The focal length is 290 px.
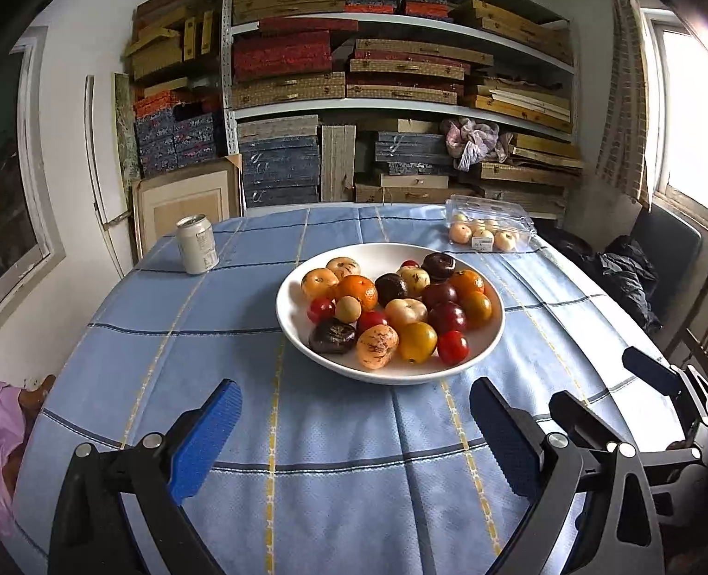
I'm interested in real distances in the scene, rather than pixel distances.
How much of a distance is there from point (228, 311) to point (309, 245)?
211mm

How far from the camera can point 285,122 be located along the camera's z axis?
1169 mm

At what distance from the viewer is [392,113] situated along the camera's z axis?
1248 millimetres

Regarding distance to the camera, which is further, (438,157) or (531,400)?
(438,157)

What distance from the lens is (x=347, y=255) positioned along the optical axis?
16.15 inches

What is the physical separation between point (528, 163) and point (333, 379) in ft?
4.93

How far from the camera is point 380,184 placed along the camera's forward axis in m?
1.34

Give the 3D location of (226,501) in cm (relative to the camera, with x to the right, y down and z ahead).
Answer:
(-9.7, 15.9, 15.3)

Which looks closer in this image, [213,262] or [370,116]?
[213,262]

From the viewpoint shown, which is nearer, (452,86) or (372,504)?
(372,504)

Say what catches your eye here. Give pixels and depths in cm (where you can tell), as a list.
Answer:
- blue checked cloth (336, 448): 19.9 cm
- clear plastic box (490, 224)
- can (196, 243): 40.3 cm
- wide white bowl (290, 309): 31.4 cm

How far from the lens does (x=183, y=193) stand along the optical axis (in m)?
1.16

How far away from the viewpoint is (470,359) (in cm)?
24.3

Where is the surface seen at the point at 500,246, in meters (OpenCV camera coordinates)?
(0.275, -0.080, 0.482)

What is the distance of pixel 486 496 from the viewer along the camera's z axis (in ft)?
0.51

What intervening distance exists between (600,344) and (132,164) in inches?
76.58

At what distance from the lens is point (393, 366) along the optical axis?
259 mm

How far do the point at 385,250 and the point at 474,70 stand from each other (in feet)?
4.96
